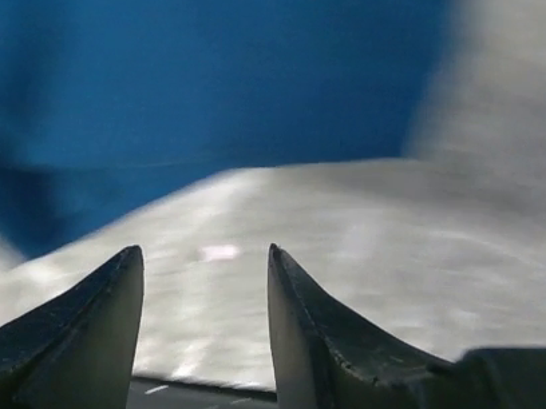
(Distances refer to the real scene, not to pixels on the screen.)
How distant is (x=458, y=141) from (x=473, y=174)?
0.039 ft

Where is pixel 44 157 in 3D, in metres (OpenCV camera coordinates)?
(-0.077, -0.016, 0.171)

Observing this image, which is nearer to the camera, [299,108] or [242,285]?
[299,108]

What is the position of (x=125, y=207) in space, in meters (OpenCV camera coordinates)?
(-0.057, 0.001, 0.197)

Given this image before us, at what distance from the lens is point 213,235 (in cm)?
19.7

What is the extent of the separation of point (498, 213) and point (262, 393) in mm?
129

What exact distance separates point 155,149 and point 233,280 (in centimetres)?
6.5

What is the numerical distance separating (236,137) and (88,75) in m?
0.05

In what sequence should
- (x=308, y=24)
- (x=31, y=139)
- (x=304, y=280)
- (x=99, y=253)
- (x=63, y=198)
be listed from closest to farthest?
(x=304, y=280)
(x=308, y=24)
(x=31, y=139)
(x=63, y=198)
(x=99, y=253)

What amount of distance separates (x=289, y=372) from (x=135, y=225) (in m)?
0.12

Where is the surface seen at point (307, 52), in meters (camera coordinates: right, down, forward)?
(0.009, -0.042, 0.148)

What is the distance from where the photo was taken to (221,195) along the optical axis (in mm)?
187

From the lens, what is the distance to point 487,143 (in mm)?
158

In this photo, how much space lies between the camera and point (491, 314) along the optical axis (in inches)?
7.36

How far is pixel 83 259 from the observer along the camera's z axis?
221 millimetres

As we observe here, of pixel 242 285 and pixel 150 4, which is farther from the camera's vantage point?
pixel 242 285

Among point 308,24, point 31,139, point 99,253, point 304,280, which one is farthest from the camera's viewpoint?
point 99,253

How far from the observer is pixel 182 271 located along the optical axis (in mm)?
210

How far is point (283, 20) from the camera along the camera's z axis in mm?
144

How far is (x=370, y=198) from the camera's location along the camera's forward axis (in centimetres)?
17.5

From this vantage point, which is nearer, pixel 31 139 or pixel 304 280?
pixel 304 280

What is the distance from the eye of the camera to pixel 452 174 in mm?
165
